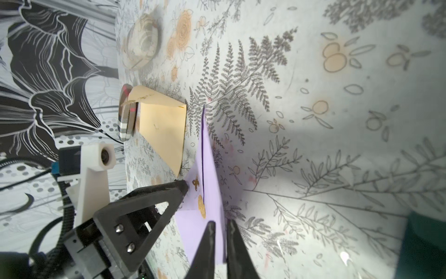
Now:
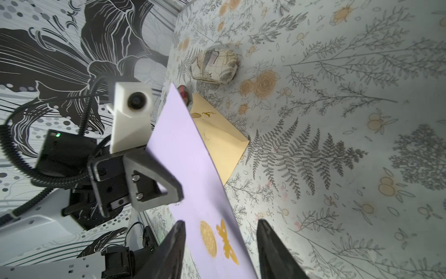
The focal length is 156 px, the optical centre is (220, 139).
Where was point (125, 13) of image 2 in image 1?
[56, 36]
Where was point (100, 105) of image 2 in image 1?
[56, 139]
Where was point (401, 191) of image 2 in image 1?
[355, 51]
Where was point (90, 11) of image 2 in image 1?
[15, 43]
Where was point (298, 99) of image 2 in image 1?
[213, 21]
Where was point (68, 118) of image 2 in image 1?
[21, 162]
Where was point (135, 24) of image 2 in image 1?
[72, 44]
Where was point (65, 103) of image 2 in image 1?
[13, 147]
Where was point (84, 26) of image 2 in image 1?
[12, 60]
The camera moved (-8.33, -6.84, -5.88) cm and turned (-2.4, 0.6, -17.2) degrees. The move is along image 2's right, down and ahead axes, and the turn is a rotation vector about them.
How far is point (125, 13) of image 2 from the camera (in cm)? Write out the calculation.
Same point in image 1: (56, 36)
Lens distortion: small, but non-square pixels can throw off triangulation
Depth by eye ≈ 53.7 cm
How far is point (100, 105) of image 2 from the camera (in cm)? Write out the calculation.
Same point in image 1: (56, 139)
Lens distortion: small
With the camera's turn undone = (56, 139) rotated by (2.4, -0.6, 17.2) degrees = (60, 83)
Shift in x = 60 − 100 = -40 px
Pixels from centre = 60 − 220 = -160 px
Depth = (focal length × move right − pixels from centre × move ahead) ÷ shift = (156 × (-8.33) − (-160) × (-5.88)) ÷ (-40) = (-1299.48 − 940.8) ÷ (-40) = -2240.28 ÷ (-40) = 56.0 cm
